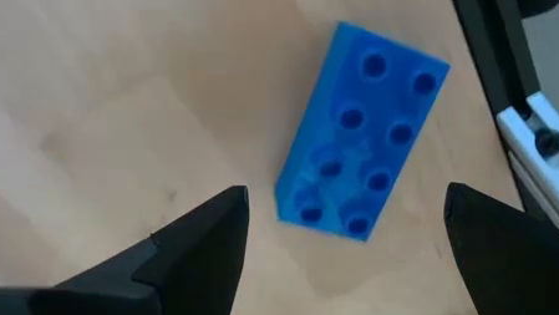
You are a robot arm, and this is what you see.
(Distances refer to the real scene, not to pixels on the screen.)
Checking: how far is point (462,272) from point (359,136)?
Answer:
That's roughly 51mm.
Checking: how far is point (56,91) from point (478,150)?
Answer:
That's roughly 148mm.
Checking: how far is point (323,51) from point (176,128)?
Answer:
That's roughly 55mm.
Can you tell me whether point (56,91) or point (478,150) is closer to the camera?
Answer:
It looks like point (56,91) is nearer.
